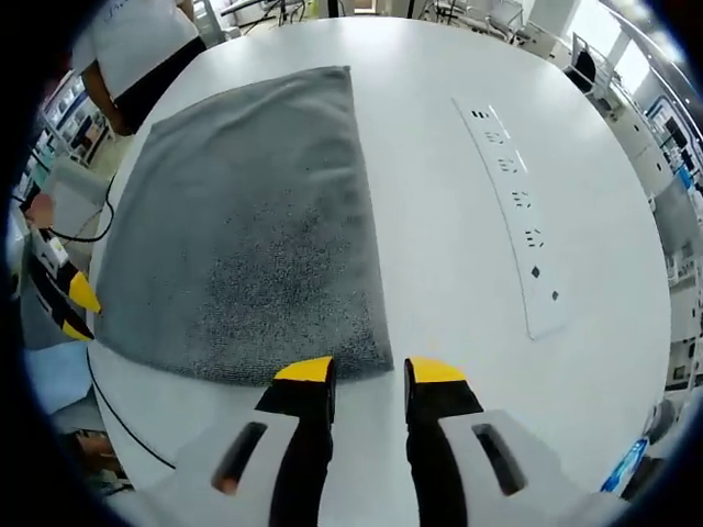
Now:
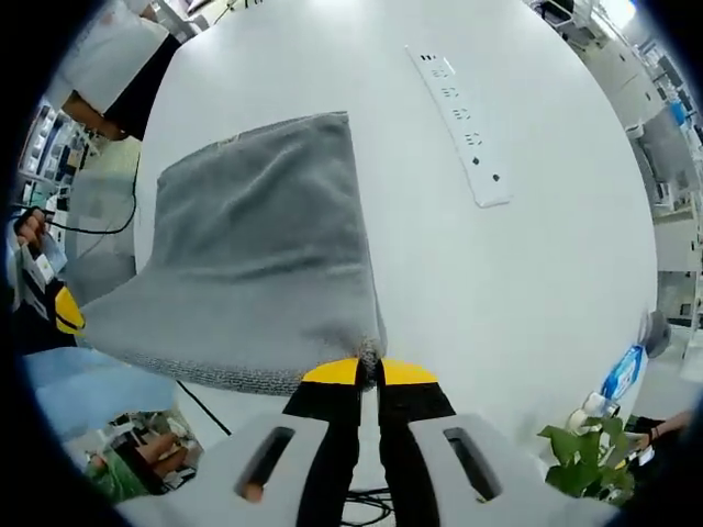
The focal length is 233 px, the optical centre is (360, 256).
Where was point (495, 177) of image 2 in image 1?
[554, 295]
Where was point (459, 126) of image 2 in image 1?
[518, 217]
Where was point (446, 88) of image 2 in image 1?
[503, 159]
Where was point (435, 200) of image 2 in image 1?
[477, 333]
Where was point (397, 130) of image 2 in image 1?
[437, 211]
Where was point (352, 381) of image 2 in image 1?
on the gripper
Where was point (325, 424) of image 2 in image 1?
on the gripper
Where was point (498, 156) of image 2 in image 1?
[558, 265]
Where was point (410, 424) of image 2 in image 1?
on the gripper
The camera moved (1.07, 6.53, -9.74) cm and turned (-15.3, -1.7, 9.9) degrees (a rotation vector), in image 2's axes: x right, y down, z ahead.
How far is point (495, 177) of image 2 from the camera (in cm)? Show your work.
Same point in image 1: (554, 295)
Lens distortion: too large to triangulate
Depth ~ 25.0 cm
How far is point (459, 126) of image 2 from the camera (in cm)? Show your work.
Same point in image 1: (518, 217)
Lens distortion: too large to triangulate
Depth ~ 25.5 cm
